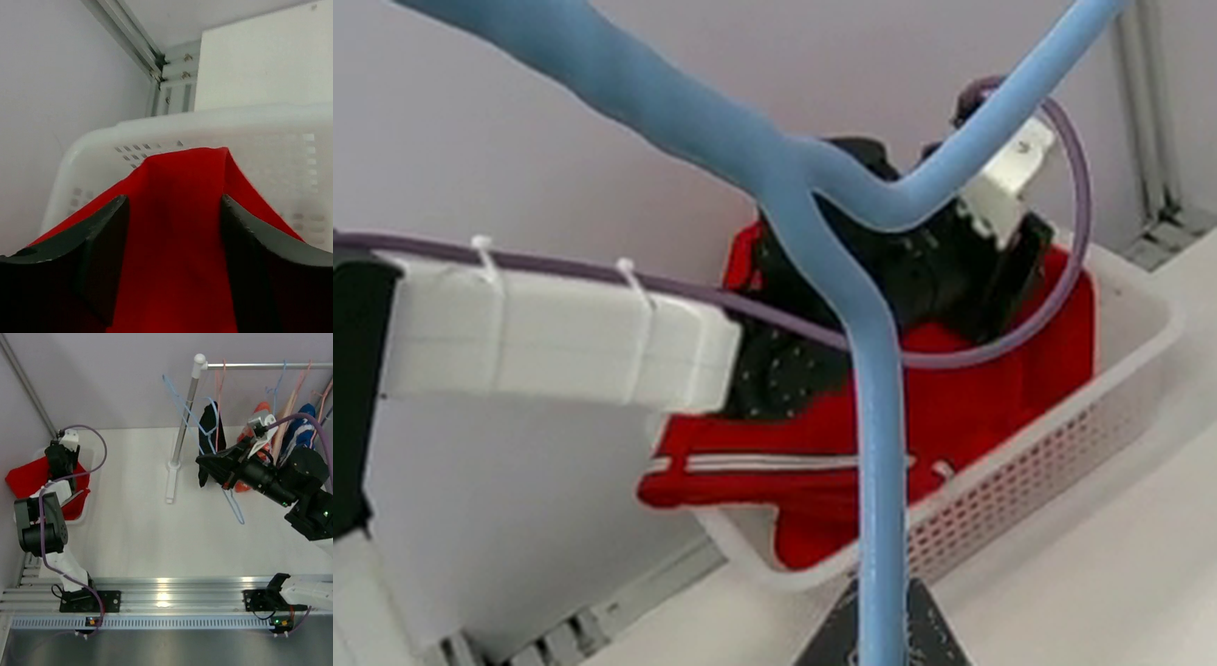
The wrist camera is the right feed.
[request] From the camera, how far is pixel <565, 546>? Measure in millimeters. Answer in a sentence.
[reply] Seen from the camera, pixel <565, 546> lies at a depth of 909 mm.
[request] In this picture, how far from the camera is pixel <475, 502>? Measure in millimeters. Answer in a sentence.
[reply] Seen from the camera, pixel <475, 502> lies at a depth of 860 mm.
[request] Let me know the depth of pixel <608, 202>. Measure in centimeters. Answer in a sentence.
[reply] Pixel <608, 202> sits 81.3 cm from the camera.
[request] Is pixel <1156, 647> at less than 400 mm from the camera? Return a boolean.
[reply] False
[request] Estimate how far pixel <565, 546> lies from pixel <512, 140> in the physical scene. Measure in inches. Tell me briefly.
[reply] Straight-line distance, pixel <512, 140> to pixel <565, 546>: 12.9 in.
